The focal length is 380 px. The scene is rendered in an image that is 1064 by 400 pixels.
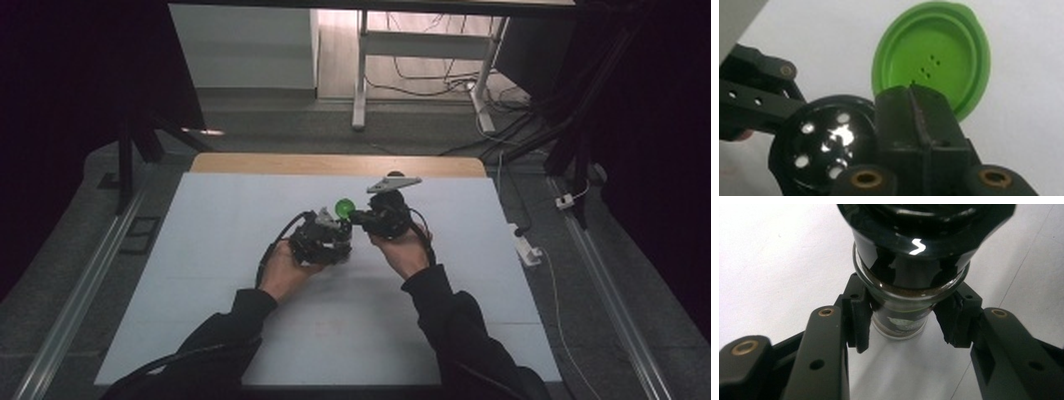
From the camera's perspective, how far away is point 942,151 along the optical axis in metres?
0.090

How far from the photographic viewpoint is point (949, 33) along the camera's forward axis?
0.114 meters

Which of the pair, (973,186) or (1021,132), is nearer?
(973,186)

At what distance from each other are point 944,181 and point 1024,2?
23.4 cm

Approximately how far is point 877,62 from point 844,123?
0.079ft

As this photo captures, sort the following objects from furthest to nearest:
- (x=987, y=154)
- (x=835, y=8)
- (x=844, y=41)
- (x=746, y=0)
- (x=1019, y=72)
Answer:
(x=835, y=8) → (x=844, y=41) → (x=1019, y=72) → (x=987, y=154) → (x=746, y=0)

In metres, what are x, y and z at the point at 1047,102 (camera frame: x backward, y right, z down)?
(-0.237, 0.095, 0.003)

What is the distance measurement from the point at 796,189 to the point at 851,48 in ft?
0.597

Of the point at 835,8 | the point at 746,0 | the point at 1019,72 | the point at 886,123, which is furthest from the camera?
the point at 835,8

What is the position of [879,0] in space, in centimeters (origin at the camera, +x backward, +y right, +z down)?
(-30.9, -1.0, -7.9)

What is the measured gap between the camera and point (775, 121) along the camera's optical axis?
148mm

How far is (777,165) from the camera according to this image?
0.372 feet

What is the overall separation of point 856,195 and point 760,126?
85 millimetres

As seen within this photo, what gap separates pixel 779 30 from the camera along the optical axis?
0.983ft

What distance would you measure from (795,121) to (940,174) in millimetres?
50

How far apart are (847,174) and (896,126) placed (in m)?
0.020

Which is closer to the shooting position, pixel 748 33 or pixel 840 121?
pixel 840 121

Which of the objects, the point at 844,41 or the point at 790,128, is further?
the point at 844,41

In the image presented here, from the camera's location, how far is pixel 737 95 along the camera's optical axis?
133 millimetres

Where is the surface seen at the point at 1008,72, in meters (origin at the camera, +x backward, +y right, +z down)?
(-0.252, 0.076, -0.017)

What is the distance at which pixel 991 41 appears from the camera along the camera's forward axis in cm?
27.0

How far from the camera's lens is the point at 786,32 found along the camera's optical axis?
29.8 centimetres

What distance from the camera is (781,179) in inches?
4.44
